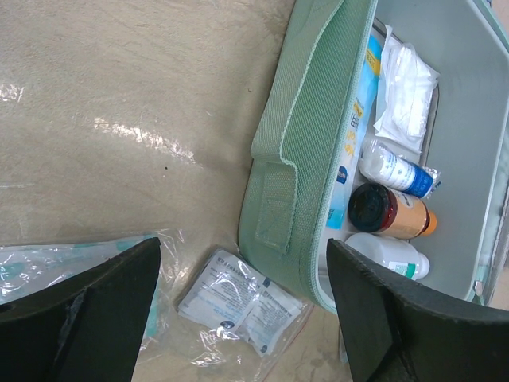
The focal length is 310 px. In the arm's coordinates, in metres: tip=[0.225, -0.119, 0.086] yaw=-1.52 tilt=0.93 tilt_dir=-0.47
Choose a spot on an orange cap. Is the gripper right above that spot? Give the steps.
Orange cap: pixel (433, 222)
Going straight down, the gripper lands at: (185, 223)
Offset right in the image ≈ 0.243 m
Offset up in the image ≈ -0.016 m
Image right, in the arm's axes = (cos(yaw), sin(yaw)) = (cos(-1.52), sin(-1.52)) = (0.051, -0.999)
Image up, in the arm's axes = (-sin(yaw), cos(yaw)) = (0.999, 0.051)
Move = offset right * image right + offset up * image up = 0.243 * (0.051, -0.999) + (-0.016) * (0.999, 0.051) = (-0.004, -0.244) m
Target = tip + move = (0.225, -0.119) + (-0.004, -0.244) = (0.221, -0.363) m
Distance to move = sqrt((-0.004)^2 + (-0.244)^2) = 0.244 m
Lined up (within 0.02 m)? 0.244 >= 0.02, so no
